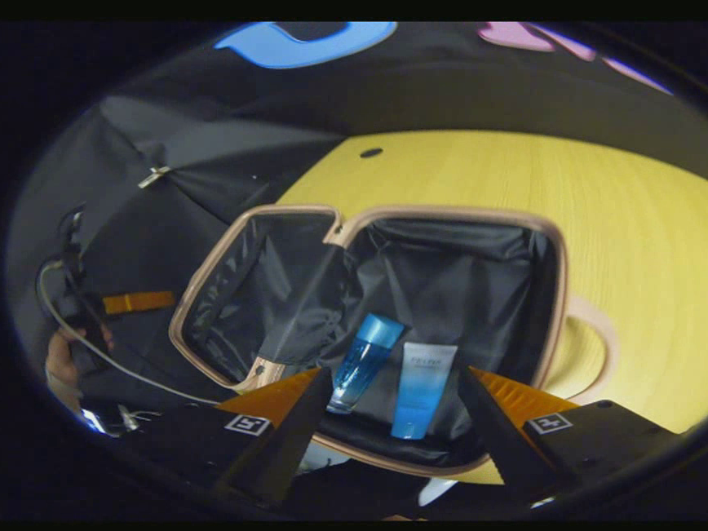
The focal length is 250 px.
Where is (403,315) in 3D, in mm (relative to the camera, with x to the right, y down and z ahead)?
(55, 63, 269)

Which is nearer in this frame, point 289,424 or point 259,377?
point 289,424

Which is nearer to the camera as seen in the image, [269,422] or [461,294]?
[269,422]

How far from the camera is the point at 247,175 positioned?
0.58 m

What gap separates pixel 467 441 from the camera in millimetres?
150

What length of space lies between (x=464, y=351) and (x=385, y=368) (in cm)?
8.7

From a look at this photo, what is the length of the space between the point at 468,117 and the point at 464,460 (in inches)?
25.48

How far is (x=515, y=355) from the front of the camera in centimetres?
17.9

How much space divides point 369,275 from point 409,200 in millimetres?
178

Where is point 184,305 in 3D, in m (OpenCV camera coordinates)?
(-0.304, 0.066, 0.345)

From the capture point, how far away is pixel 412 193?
0.39m

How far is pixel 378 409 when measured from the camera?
0.22 meters

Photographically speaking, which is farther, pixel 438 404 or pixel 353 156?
pixel 353 156

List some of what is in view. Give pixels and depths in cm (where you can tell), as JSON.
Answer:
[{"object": "clear blue bottle", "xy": [364, 359]}, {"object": "blue-and-white tube", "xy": [420, 387], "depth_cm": 20.5}, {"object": "yellow table", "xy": [639, 263]}, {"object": "open suitcase", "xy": [559, 280], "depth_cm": 15.6}]

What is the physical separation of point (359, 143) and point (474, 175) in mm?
371

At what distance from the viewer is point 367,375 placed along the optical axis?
0.24m

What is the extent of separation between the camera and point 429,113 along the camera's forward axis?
0.44 m

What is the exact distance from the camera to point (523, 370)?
0.15 m
